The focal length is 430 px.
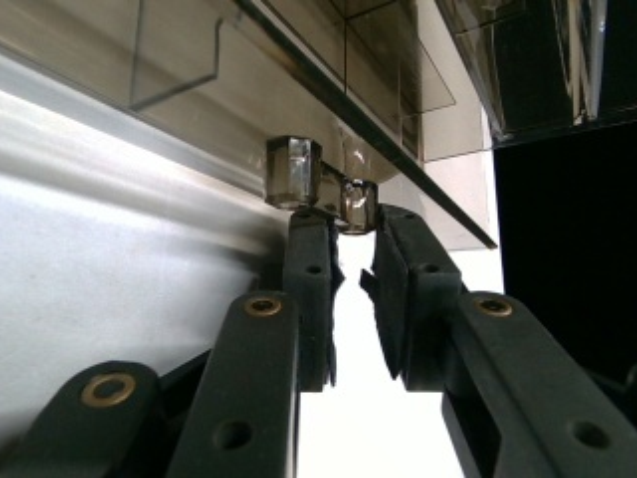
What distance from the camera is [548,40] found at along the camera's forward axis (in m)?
0.121

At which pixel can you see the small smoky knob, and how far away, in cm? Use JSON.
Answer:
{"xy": [345, 196], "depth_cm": 9.1}

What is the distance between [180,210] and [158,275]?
0.012m

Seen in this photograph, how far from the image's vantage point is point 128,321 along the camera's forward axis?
0.217 feet

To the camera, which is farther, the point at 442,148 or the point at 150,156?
the point at 442,148

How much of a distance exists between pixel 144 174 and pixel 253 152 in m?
0.021

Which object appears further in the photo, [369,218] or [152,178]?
[369,218]

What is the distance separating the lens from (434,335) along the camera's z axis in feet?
0.241

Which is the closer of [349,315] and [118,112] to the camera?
[118,112]

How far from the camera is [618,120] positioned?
0.525ft

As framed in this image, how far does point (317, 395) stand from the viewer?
0.109 metres

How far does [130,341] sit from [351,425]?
0.254 feet

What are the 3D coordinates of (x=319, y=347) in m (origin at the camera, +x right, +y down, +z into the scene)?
(0.000, 0.018, 0.073)

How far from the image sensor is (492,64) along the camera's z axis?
0.436 feet

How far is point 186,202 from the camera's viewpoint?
0.078 metres

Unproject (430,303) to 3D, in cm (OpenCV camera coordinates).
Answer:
(1.9, 1.1, 7.2)

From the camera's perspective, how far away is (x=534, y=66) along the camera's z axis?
0.133 m
